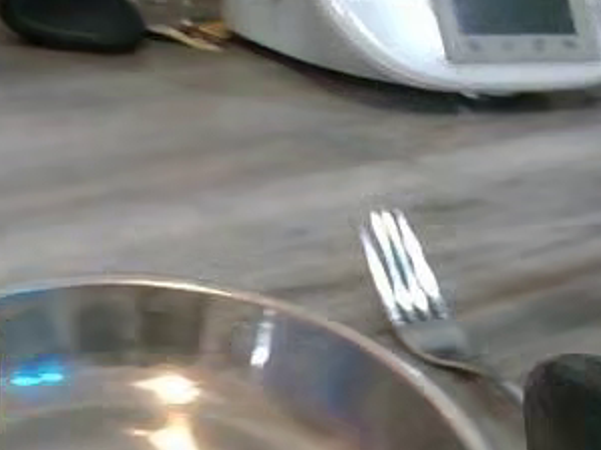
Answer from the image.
The surface at (232, 256) is how far from the camera?
About 32.6cm
The surface at (447, 37) is how far from the camera?
About 53.7cm
The surface at (364, 258) is how far from the camera?
About 33.7cm
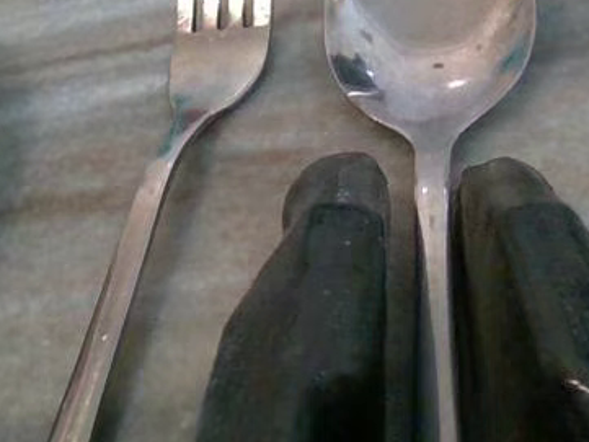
The surface at (245, 132) is how far from the camera?
About 12.5cm
The surface at (167, 25) is how far from the camera?
About 15.3cm
The surface at (88, 85) is how far from the camera?
About 14.8cm
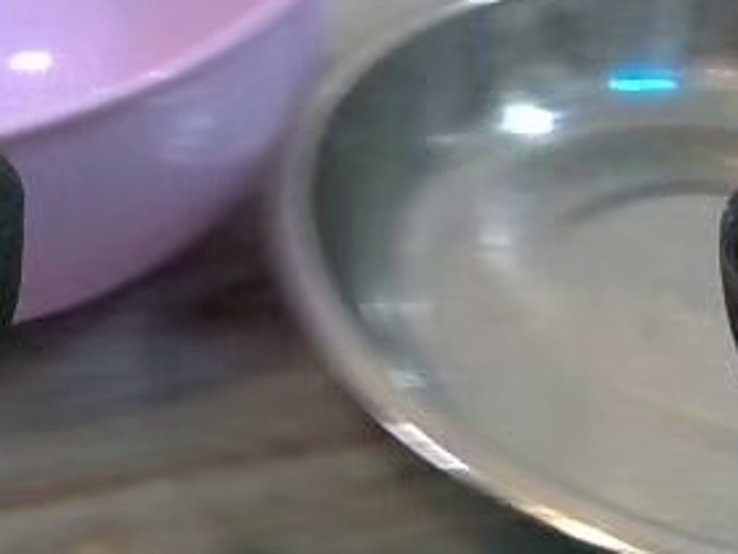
The surface at (611, 336) is how far from the camera?
About 19.8cm
The surface at (222, 145) is how far from the camera?
About 16.4cm
The surface at (353, 166) is how far from the camera?
About 19.6cm
